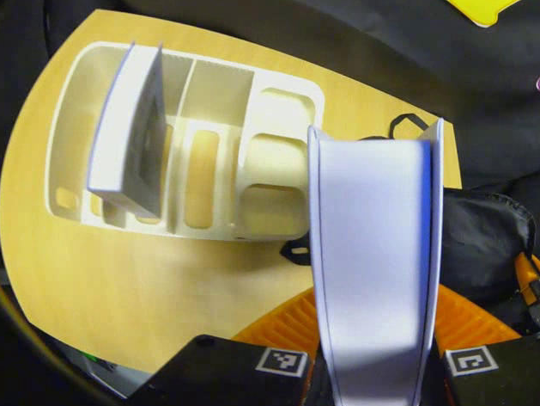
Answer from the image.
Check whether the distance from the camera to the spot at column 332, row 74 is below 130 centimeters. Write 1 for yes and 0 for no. 1
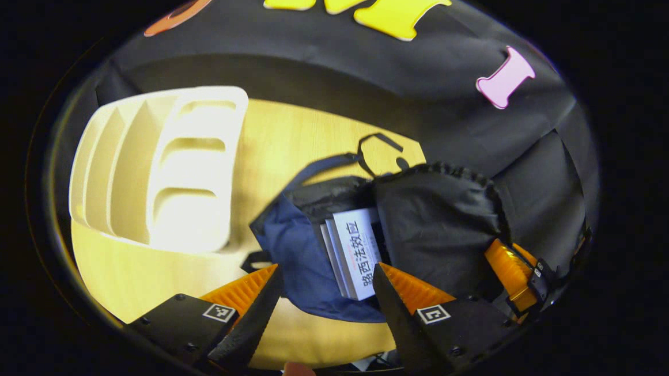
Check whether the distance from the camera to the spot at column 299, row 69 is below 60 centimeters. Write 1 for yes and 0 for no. 1
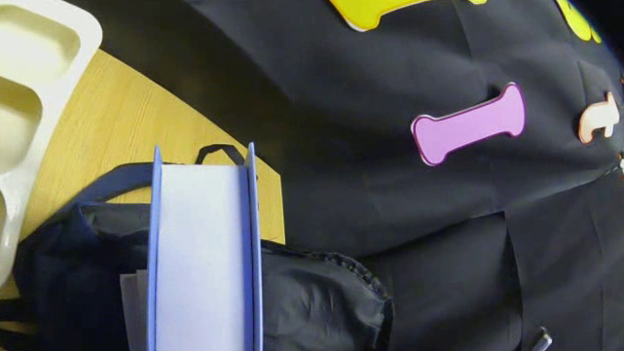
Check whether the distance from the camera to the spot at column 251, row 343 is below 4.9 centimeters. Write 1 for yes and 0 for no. 0
